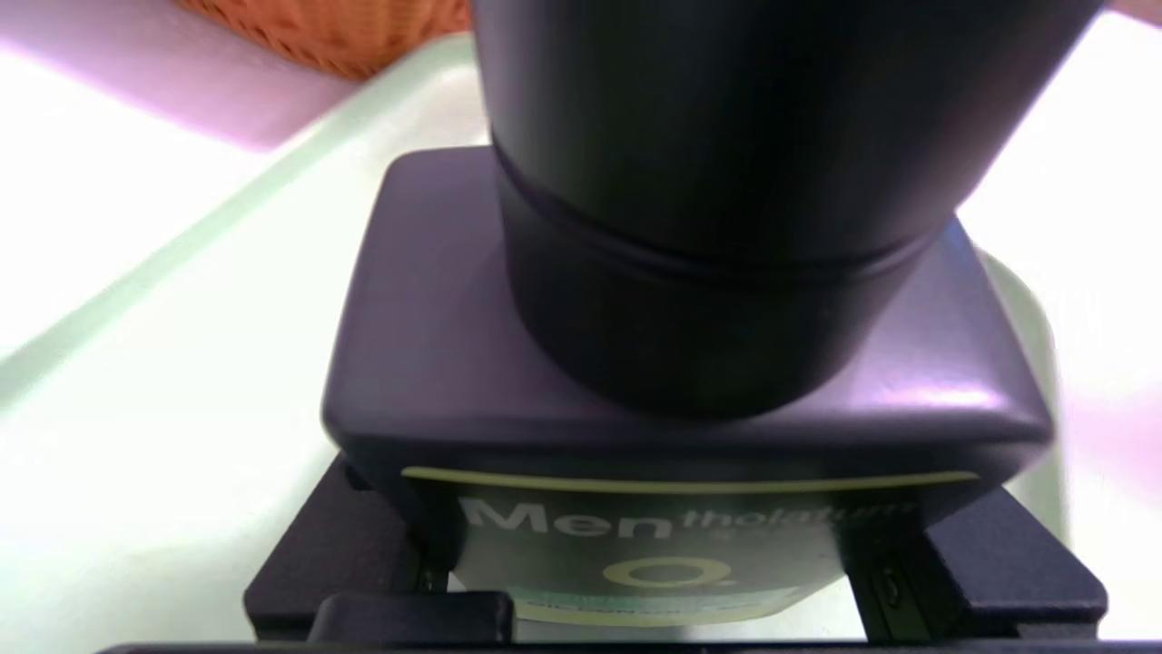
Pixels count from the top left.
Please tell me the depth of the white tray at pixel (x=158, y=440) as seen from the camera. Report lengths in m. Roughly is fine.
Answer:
0.14 metres
